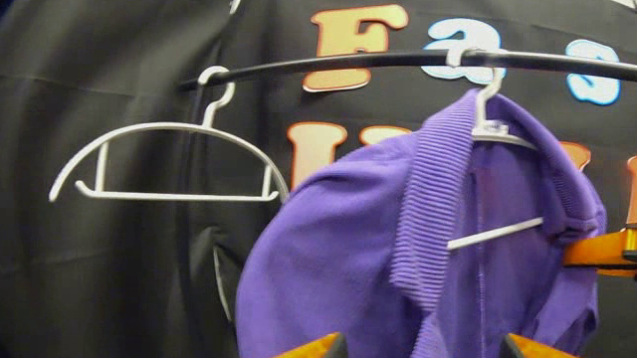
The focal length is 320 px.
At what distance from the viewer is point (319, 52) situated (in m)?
0.840

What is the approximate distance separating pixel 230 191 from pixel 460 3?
88.6 cm

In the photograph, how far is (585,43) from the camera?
0.555m

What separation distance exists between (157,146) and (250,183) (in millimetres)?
298

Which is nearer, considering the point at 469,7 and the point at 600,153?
the point at 600,153

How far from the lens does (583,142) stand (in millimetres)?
551

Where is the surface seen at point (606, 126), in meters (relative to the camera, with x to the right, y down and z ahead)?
(0.678, -0.161, 0.526)

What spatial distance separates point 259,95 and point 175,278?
2.045 ft

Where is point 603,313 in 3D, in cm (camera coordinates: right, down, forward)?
(72.2, 42.7, 51.8)

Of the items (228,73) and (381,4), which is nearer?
(228,73)

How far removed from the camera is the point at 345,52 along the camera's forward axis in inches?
31.88

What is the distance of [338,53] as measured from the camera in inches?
32.17

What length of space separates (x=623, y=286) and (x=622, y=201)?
0.916ft

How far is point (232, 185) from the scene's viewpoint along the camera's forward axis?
0.910 m

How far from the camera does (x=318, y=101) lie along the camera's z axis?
833mm

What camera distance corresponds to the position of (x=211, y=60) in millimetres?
917
